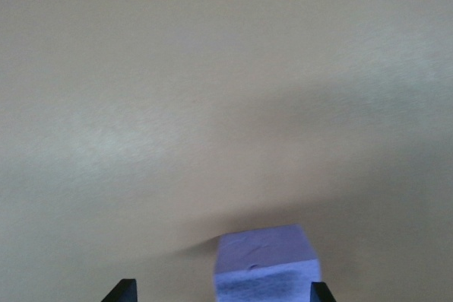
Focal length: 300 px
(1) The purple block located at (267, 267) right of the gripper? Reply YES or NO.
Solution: YES
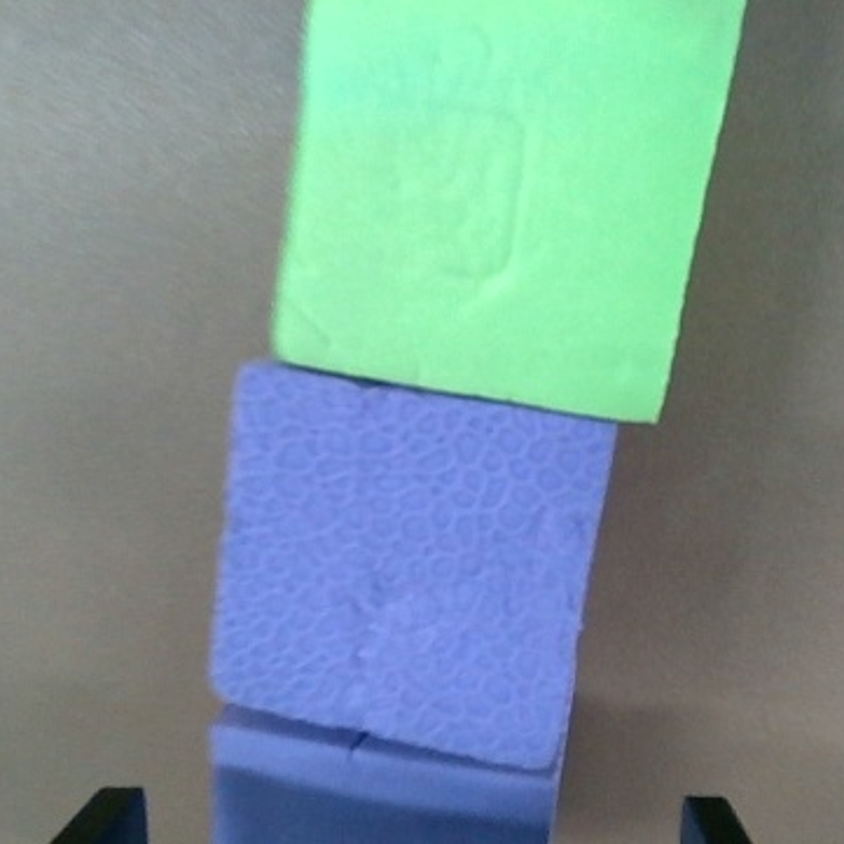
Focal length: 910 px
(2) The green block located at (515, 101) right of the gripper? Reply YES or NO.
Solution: YES
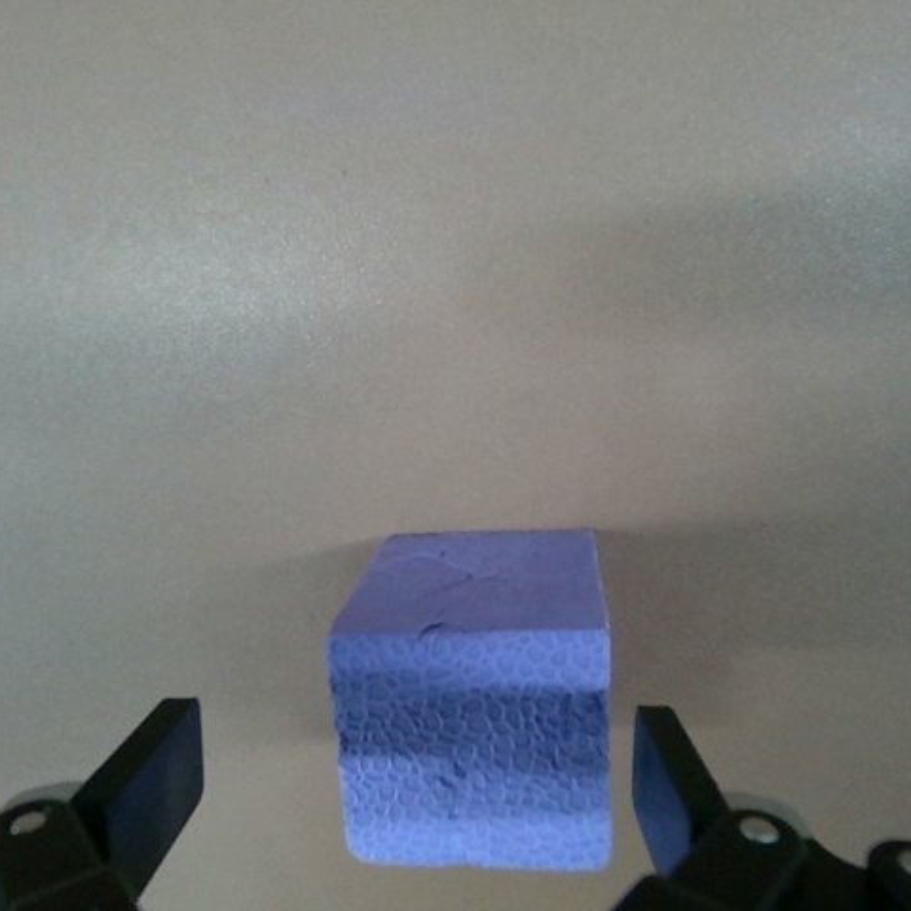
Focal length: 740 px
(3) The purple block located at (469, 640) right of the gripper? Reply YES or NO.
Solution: YES
